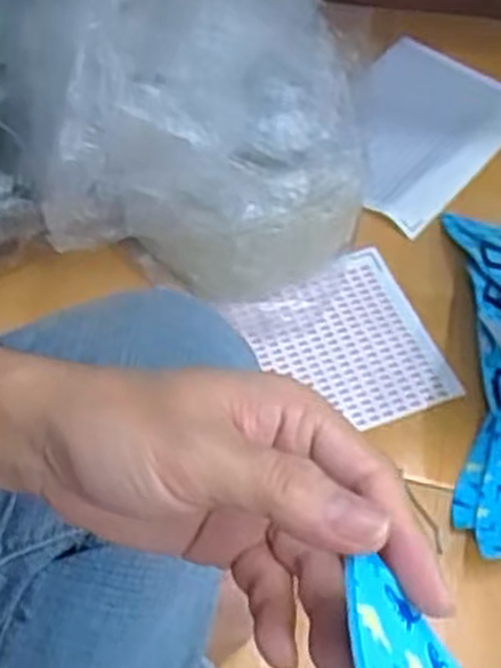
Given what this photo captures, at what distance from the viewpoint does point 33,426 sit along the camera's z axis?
0.927 feet

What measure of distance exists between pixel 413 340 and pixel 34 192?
313mm

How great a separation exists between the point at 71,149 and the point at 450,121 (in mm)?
405

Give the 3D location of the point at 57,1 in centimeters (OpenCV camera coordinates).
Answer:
(-13.0, -22.5, 58.2)

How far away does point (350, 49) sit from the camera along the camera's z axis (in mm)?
706

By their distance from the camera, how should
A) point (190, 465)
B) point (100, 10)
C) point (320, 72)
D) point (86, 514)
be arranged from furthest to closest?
point (320, 72), point (100, 10), point (86, 514), point (190, 465)

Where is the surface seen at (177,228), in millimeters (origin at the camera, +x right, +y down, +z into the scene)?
(-57, -80, 670)

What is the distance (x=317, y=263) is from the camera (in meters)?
0.711

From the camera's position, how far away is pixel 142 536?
298 millimetres

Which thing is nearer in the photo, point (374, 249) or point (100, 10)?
point (100, 10)

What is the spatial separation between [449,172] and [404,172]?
0.041 m

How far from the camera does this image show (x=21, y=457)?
290mm

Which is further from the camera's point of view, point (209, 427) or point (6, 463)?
point (6, 463)

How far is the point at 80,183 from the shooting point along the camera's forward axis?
60.3 centimetres

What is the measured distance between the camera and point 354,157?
2.187 feet

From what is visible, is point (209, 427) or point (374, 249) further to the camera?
point (374, 249)

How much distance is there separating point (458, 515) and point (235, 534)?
362 millimetres

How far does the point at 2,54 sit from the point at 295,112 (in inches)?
8.75

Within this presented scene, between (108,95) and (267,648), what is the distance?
422mm

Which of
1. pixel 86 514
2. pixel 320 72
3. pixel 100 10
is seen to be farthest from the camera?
pixel 320 72

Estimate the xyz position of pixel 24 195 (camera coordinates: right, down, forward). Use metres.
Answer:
(-0.172, -0.105, 0.653)

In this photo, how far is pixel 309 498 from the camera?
240 mm

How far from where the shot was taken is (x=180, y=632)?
466 mm
